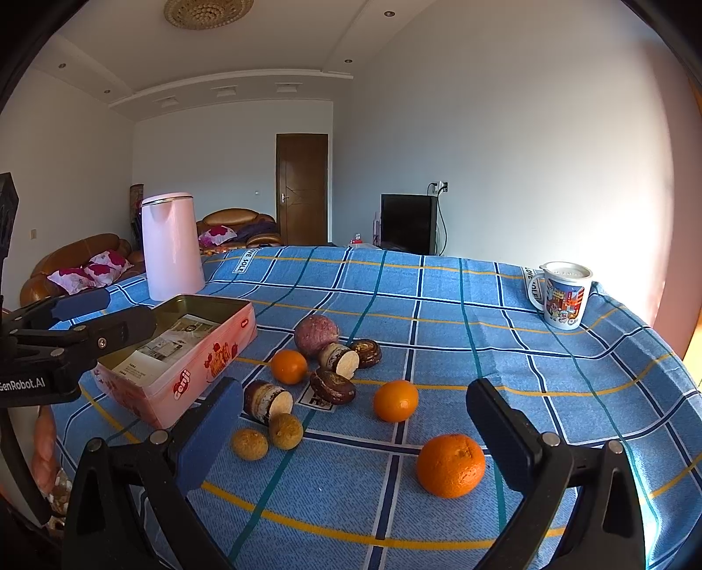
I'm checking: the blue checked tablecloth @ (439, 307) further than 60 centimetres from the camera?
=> no
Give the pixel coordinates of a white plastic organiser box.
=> not in the image
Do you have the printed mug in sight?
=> yes
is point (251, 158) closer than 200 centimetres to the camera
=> no
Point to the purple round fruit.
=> (315, 334)
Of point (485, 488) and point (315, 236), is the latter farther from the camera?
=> yes
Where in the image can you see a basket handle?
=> no basket handle visible
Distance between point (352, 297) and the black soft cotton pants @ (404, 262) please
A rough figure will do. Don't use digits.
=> not in the image
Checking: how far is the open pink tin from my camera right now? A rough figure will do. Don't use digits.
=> twenty-one centimetres
